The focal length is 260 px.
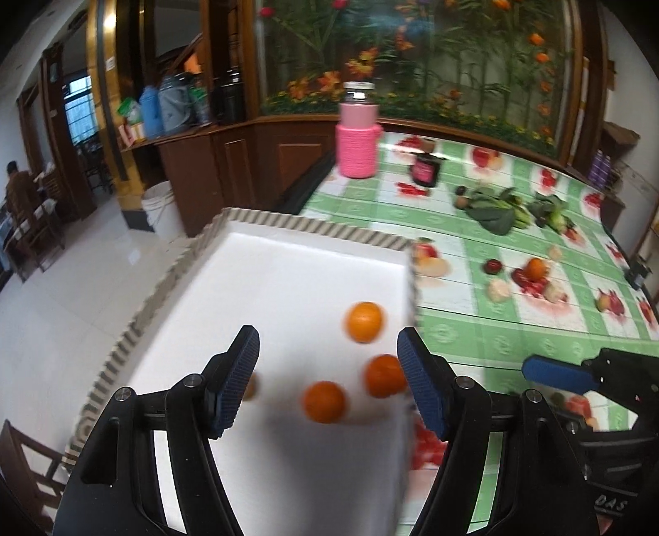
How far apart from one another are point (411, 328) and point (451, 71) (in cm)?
140.6

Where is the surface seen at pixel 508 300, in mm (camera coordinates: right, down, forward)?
(210, 38, 245)

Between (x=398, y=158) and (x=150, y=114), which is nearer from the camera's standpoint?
(x=398, y=158)

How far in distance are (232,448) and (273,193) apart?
1483 millimetres

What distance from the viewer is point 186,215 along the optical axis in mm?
1479

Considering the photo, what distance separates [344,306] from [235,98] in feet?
4.343

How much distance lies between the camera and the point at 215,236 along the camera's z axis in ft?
0.892

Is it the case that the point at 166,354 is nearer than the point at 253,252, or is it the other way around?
the point at 166,354

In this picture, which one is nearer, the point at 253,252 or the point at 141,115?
the point at 253,252

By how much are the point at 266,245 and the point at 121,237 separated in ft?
7.275

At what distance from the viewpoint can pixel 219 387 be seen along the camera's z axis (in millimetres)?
71

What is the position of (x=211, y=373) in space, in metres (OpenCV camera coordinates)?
(-0.041, 0.037, 0.078)

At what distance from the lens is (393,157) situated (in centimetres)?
55.4

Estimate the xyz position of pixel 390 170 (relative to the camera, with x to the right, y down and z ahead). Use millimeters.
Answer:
(129, -206, 508)

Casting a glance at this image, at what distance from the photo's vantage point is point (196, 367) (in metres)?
0.179

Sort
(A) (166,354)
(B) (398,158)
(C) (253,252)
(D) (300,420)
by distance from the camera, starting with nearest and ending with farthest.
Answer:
1. (D) (300,420)
2. (A) (166,354)
3. (C) (253,252)
4. (B) (398,158)

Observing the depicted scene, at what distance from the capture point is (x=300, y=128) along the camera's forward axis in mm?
1165

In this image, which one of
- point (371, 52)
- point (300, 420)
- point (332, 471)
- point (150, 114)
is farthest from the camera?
point (150, 114)

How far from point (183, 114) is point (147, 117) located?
0.968 ft

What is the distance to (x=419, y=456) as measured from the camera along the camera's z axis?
139 millimetres

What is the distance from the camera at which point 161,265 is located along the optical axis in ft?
4.592

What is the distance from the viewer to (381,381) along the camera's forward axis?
16.3cm

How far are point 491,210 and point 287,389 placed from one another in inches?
15.69
